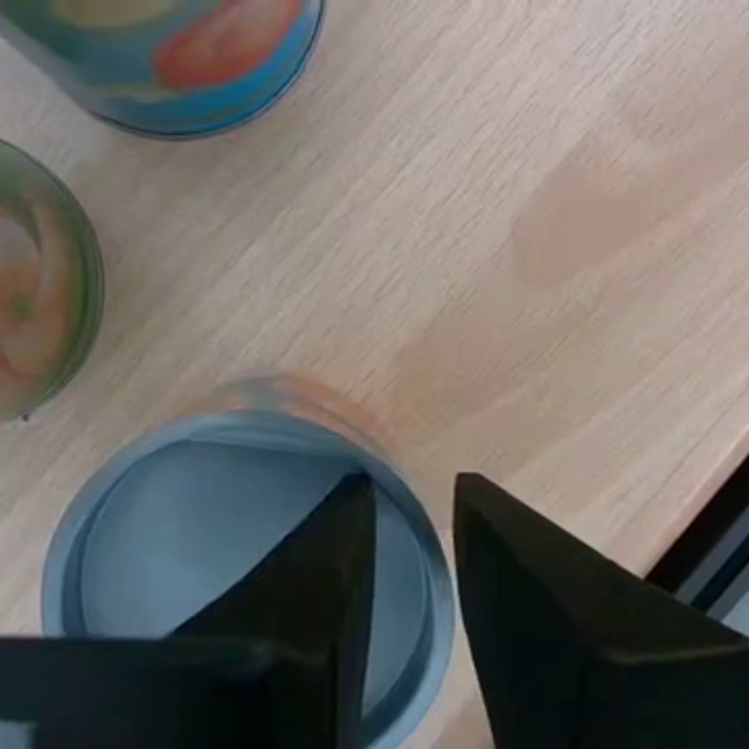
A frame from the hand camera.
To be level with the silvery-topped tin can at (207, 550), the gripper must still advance 1.5 cm.
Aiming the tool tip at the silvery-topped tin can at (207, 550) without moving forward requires 3.7 cm to the left and 2.0 cm down.
